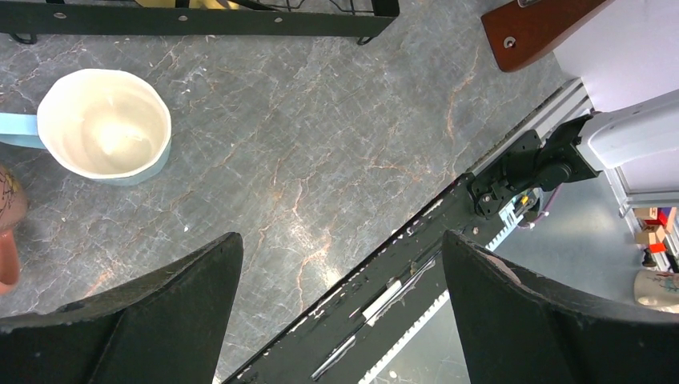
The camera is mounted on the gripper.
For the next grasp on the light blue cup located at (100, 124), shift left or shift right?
Left
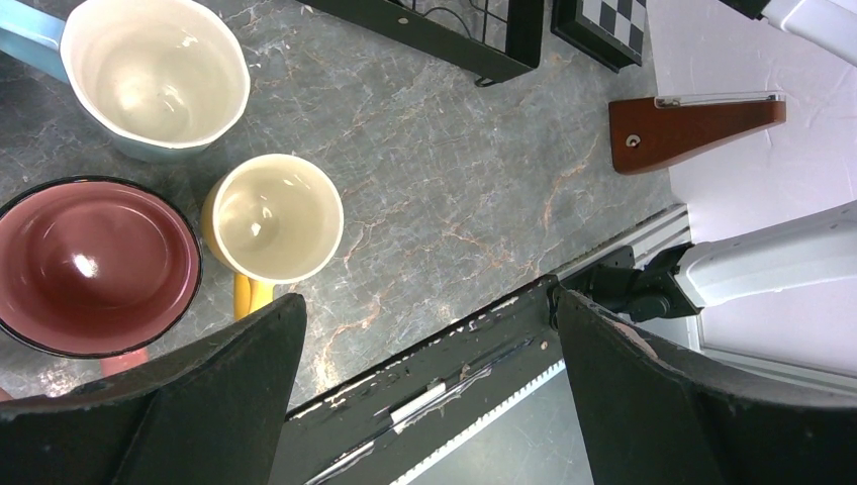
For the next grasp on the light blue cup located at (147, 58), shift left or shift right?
Left
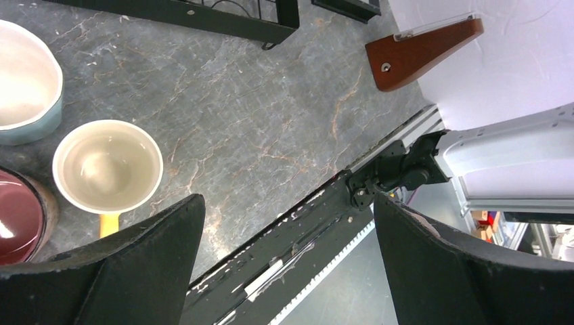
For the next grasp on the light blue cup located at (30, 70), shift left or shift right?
Left
